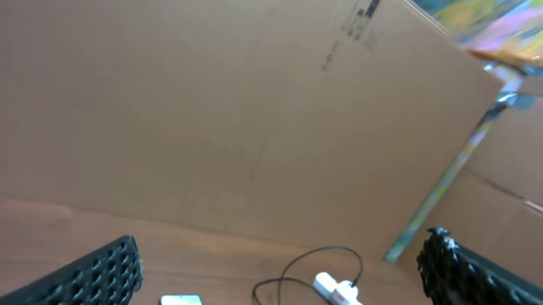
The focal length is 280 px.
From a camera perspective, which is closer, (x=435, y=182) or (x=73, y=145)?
(x=73, y=145)

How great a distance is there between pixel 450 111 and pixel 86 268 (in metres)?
1.064

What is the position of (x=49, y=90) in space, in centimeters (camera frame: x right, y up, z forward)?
(-41.4, 11.8, 50.7)

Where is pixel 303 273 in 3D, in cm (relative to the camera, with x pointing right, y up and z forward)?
(8.5, -33.2, 75.9)

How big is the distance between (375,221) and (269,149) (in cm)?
52.9

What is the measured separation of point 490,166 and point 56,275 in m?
1.163

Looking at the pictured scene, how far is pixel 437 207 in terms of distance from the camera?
3.394ft

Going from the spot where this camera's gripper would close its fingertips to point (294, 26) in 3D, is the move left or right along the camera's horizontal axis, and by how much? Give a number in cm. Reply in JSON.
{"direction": "right", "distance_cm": 5.2}

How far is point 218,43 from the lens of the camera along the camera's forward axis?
58.1cm

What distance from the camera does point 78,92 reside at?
524 mm

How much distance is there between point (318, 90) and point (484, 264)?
0.665 meters

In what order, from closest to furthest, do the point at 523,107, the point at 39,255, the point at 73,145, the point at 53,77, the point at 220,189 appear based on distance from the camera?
the point at 39,255 → the point at 53,77 → the point at 73,145 → the point at 220,189 → the point at 523,107

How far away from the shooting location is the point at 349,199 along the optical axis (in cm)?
89.8

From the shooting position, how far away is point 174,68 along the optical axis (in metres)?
0.569

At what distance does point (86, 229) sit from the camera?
1.842 ft

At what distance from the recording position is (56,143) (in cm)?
54.5

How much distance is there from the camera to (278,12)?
1.966ft

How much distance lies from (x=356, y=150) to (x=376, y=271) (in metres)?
0.451

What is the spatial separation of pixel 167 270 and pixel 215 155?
27.3 centimetres

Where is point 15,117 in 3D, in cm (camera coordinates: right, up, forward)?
(-47.5, 6.7, 50.4)

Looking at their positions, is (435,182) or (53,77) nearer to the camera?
(53,77)

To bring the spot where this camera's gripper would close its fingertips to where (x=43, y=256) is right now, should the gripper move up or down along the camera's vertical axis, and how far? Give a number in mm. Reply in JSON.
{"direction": "down", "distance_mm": 144}

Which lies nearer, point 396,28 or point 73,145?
point 73,145

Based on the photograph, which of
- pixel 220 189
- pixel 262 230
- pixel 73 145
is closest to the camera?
pixel 73 145

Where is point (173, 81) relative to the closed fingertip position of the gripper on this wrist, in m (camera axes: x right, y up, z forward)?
(-0.207, 0.184, 0.483)

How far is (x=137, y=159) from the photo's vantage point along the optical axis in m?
0.612

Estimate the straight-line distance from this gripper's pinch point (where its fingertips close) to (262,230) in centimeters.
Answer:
75.1
